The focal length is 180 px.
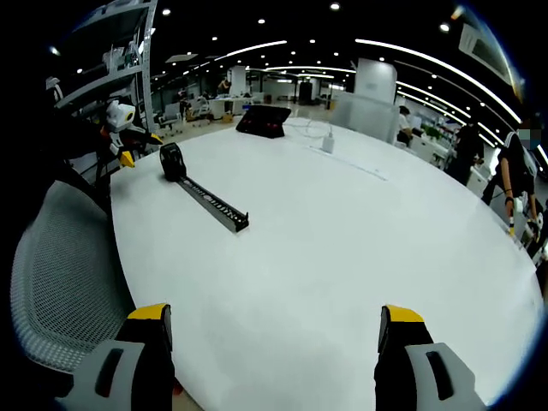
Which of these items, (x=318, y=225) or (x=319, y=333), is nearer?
(x=319, y=333)

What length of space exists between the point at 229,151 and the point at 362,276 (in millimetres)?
478

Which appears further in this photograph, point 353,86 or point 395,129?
point 353,86

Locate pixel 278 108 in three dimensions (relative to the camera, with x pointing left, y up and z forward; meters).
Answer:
(-0.012, 0.451, 0.641)

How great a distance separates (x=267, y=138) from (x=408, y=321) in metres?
0.659

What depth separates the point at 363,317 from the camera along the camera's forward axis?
16.2 centimetres

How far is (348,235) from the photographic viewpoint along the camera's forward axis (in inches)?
10.05

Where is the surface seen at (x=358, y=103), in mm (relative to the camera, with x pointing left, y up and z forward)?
(-545, 765, 928)

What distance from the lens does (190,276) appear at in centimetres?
20.0

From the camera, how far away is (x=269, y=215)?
28.8 cm

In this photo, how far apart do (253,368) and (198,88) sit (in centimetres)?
643.7

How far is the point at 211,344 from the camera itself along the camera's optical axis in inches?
5.52

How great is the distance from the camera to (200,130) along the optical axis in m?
3.381

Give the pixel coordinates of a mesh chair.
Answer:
(60,283)

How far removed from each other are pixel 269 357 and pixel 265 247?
0.140m

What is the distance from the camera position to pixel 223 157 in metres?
0.472

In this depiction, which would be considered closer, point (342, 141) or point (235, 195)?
point (235, 195)

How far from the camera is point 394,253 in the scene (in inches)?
9.00
